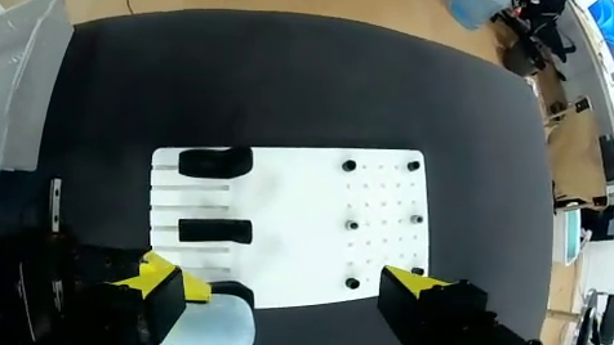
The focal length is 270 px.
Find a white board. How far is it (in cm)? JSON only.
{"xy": [299, 200], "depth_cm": 26.4}
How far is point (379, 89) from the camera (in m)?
0.305
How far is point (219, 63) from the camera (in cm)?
28.2
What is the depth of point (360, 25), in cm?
31.9
